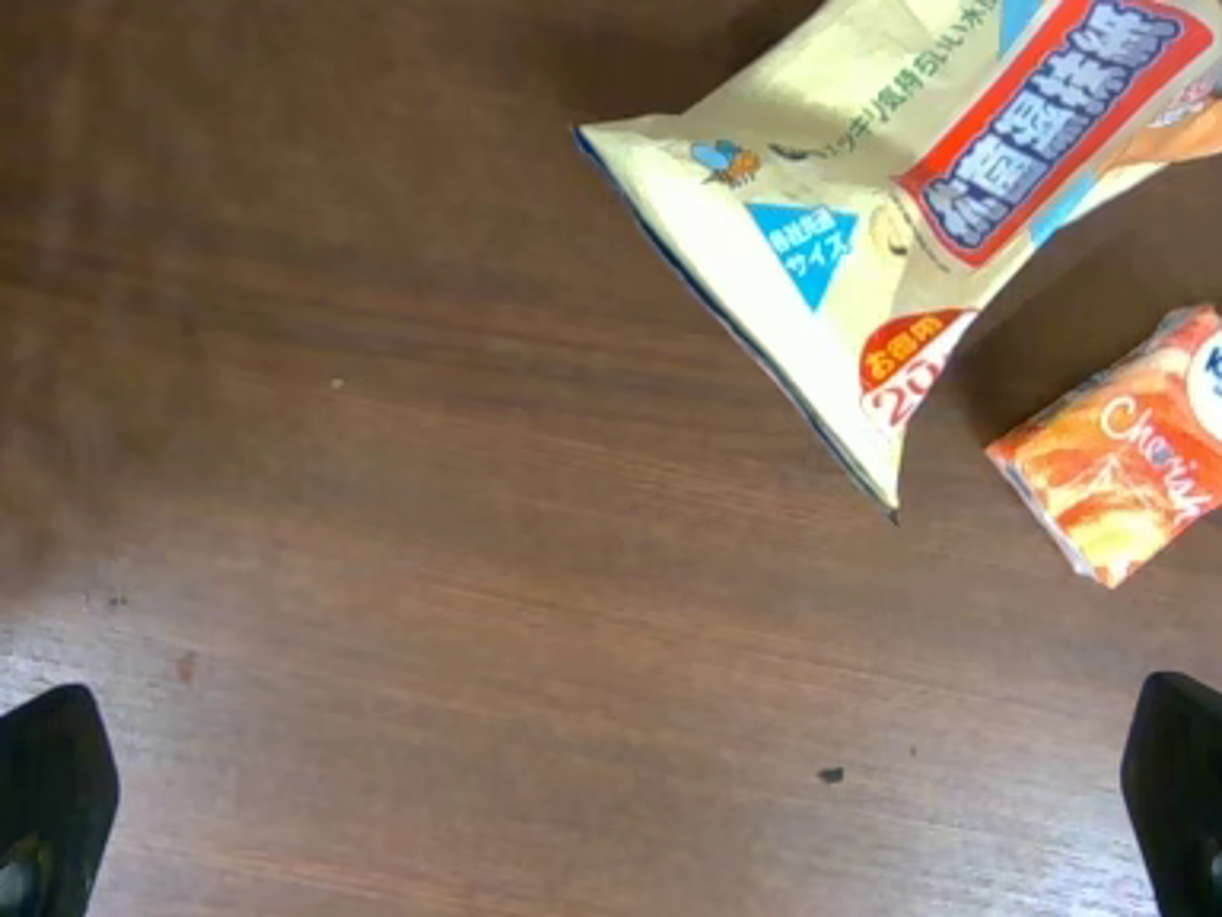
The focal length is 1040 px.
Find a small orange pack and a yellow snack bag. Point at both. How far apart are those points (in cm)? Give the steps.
Small orange pack: at (1172, 431), depth: about 29.7 cm
Yellow snack bag: at (1064, 46), depth: about 28.0 cm
Offset in the image plane: about 11.3 cm
Depth offset = 29.7 - 28.0 = 1.7 cm
Distance = sqrt(offset in the image plane^2 + depth offset^2) = sqrt(11.3^2 + 1.7^2) = 11.4 cm
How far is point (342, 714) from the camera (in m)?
0.341
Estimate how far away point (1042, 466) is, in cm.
30.6
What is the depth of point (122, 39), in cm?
33.0
